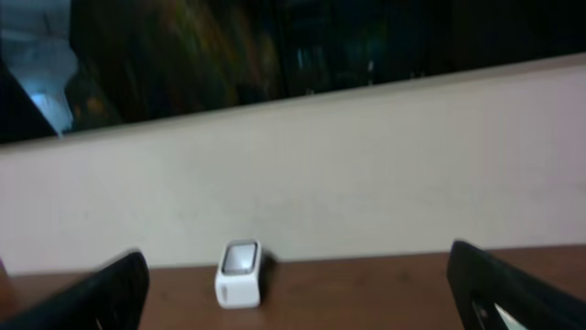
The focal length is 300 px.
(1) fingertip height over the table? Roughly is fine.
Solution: 14in.
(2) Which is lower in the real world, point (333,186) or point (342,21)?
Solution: Point (333,186).
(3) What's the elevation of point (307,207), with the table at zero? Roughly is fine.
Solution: 5in.
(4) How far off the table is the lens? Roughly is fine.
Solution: 16in.
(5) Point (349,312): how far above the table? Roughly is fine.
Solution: 0in.
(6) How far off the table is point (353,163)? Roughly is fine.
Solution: 9in.
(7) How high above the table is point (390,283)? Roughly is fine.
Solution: 0in.
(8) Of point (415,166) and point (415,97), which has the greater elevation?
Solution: Point (415,97).
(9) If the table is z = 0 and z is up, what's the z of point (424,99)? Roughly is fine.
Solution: 13in.
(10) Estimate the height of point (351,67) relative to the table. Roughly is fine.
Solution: 17in.
